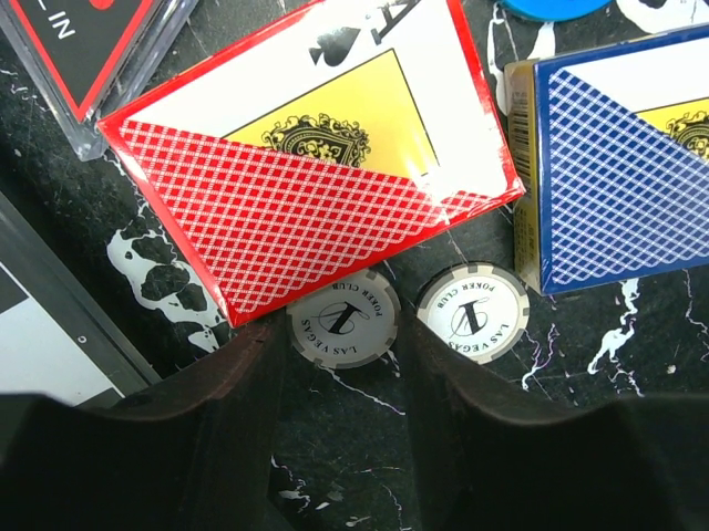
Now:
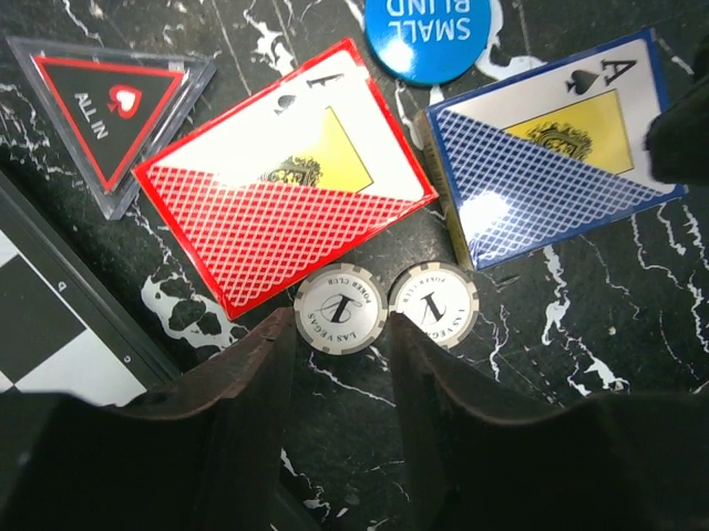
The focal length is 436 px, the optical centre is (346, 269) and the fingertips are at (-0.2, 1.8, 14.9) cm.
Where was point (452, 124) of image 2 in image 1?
[568, 94]
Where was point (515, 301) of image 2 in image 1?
[570, 322]
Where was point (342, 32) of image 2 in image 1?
out of view
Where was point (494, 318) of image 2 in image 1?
[540, 337]
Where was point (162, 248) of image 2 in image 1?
[137, 196]
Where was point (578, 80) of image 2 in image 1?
out of view
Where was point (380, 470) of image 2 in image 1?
[371, 473]
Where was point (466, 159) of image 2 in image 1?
[573, 149]
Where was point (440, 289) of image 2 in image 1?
[485, 298]
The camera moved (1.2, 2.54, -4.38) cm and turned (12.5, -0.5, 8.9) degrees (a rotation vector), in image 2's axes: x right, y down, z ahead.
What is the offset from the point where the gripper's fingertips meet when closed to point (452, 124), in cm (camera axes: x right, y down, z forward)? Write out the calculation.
Same point in image 1: (568, 94)
Lens distortion: small
With the camera's turn undone = (568, 94) rotated by (-12.5, 0.5, -8.9) degrees = (537, 167)
Shift in x = 537 − 452 = 85 px
Pixels from centre = 537 − 346 = 191 px
Depth = (focal length × move right − pixels from centre × move ahead) ÷ shift = (436 × 1.2 − 191 × (-4.38)) ÷ 85 = (523.2 − (-836.58)) ÷ 85 = 1359.78 ÷ 85 = 16.0 cm
Right of the camera = (x − centre x) × depth ÷ focal length = (452 − 346) × 16.0 ÷ 436 = 3.9 cm
Down from the camera = (y − centre y) × depth ÷ focal length = (124 − 269) × 16.0 ÷ 436 = -5.3 cm
From the fingertips = (right, down, depth) − fingertips = (3.9, -5.3, 16.0) − (-0.2, 1.8, 14.9) = (4.1, -7.1, 1.1) cm
Would the fingertips close on that exact spot? no
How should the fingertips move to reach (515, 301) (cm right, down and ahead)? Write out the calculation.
Same point in image 1: (570, 322)
Lens distortion: small
With the camera's turn undone = (570, 322) rotated by (-12.5, 0.5, -8.9) degrees = (598, 384)
Shift in x = 598 − 515 = 83 px
Pixels from centre = 598 − 346 = 252 px
Depth = (focal length × move right − pixels from centre × move ahead) ÷ shift = (436 × 1.2 − 252 × (-4.38)) ÷ 83 = (523.2 − (-1103.76)) ÷ 83 = 1626.96 ÷ 83 = 19.6 cm
Right of the camera = (x − centre x) × depth ÷ focal length = (515 − 346) × 19.6 ÷ 436 = 7.6 cm
Down from the camera = (y − centre y) × depth ÷ focal length = (301 − 269) × 19.6 ÷ 436 = 1.4 cm
From the fingertips = (right, down, depth) − fingertips = (7.6, 1.4, 19.6) − (-0.2, 1.8, 14.9) = (7.8, -0.4, 4.7) cm
Would the fingertips close on that exact spot? no
